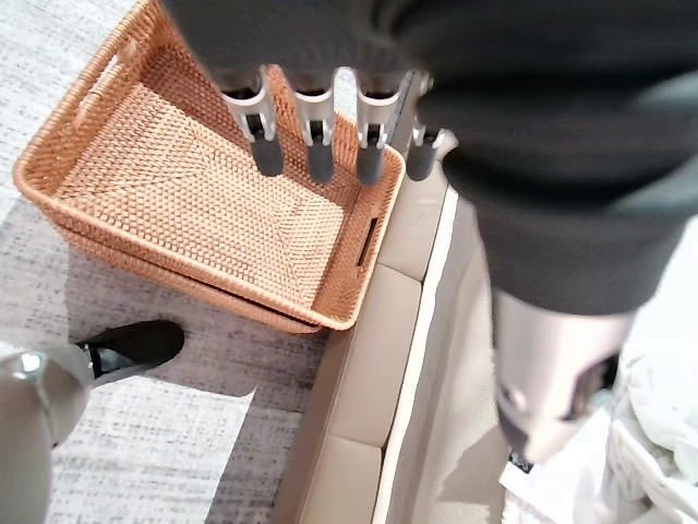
* **camera proximity pixel (386, 329) vs pixel (266, 412):** Pixel (386, 329)
* **pixel (442, 407) observed depth:** 16.6 inches
* **camera-to-pixel (35, 215) distance:** 21.0 inches
* **pixel (311, 59) depth estimate:** 2.9 inches
* **dist pixel (386, 329) to pixel (442, 407):** 5.0 inches
* **pixel (430, 486) camera range:** 14.9 inches
* **camera depth of pixel (543, 323):** 2.7 inches
